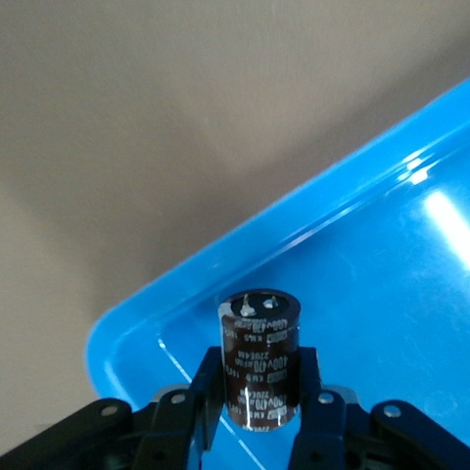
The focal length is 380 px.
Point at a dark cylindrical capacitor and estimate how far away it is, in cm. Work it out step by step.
Location: (257, 358)
Opposite edges: (259, 289), (259, 431)
Apparent size = 431 - 289 = 142 px
Physical size: about 5.2 cm
Depth = focal length * physical size / apparent size = 380 * 5.2 / 142 = 13.9 cm
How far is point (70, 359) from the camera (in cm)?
21.5
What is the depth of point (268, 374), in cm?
13.3
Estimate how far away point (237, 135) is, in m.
0.170
